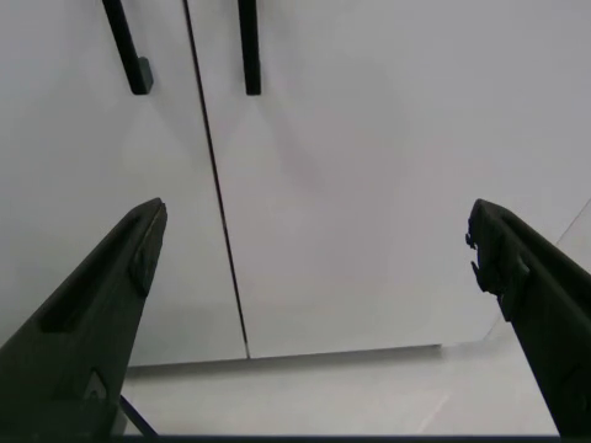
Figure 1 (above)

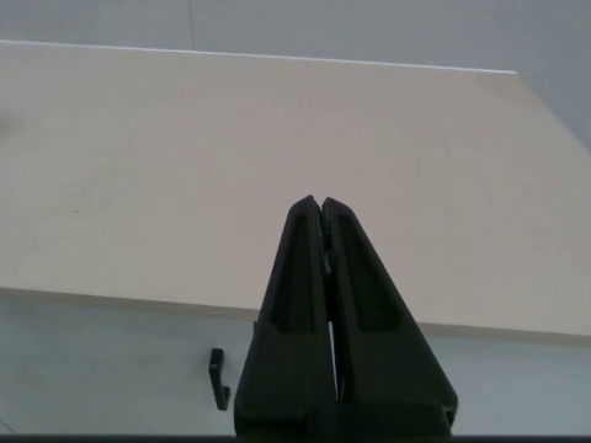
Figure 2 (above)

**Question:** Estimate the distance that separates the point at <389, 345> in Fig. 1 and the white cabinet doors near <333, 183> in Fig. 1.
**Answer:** Approx. 12.8 in

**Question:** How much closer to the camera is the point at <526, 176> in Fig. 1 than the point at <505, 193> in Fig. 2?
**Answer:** 2.5 in

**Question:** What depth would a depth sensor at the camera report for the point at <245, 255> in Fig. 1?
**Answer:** Approx. 16.6 in

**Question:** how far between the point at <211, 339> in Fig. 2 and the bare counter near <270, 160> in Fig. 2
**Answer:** Approx. 7.8 in

